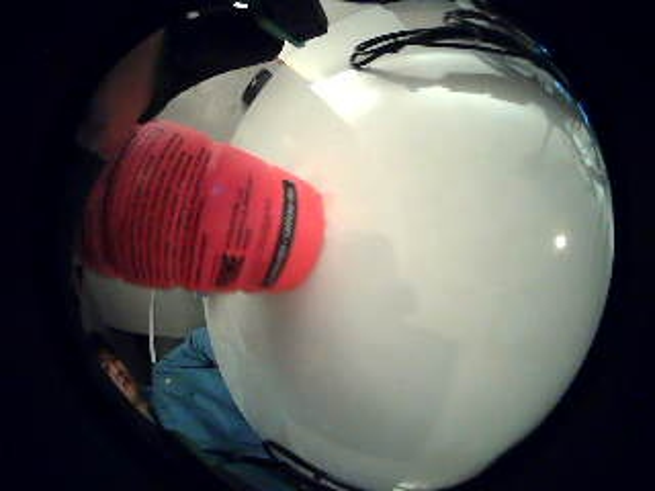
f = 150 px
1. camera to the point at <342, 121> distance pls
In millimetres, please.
76 millimetres
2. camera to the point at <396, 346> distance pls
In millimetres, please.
41 millimetres
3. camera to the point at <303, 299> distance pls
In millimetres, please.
71 millimetres
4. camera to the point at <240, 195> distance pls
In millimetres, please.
41 millimetres
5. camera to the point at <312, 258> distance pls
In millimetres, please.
67 millimetres
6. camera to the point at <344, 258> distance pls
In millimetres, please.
61 millimetres
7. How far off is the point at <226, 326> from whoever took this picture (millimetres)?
135 millimetres
